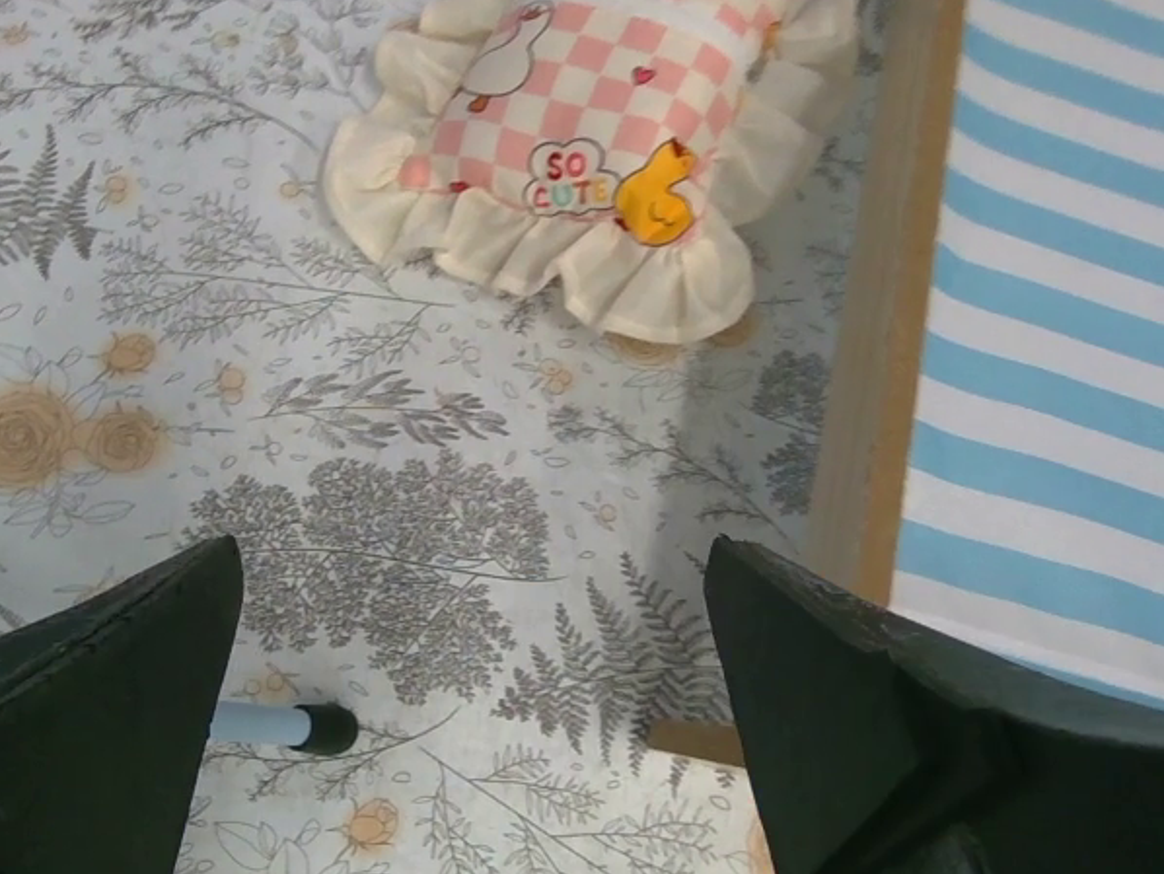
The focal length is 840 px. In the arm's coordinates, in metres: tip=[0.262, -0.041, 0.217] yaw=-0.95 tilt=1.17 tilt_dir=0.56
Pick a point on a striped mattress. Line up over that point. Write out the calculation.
Striped mattress: pixel (1104, 553)
Spot straight below the gripper: (409, 644)
Offset right in the picture ≈ 0.244 m
Offset up in the picture ≈ 0.028 m
Picture right, in the arm's axes = (cos(yaw), sin(yaw)) = (cos(-0.95), sin(-0.95)) = (0.582, -0.813)
Picture up, in the arm's axes = (-sin(yaw), cos(yaw)) = (0.813, 0.582)
Move = offset right × picture right + offset up × picture up = 0.244 × (0.582, -0.813) + 0.028 × (0.813, 0.582) = (0.165, -0.182) m
Target = tip + move = (0.262, -0.041) + (0.165, -0.182) = (0.427, -0.223) m
Distance to move = √(0.165² + (-0.182)²) = 0.246 m
Lined up before the move (within 0.02 m)? 0.246 ≥ 0.02, so no
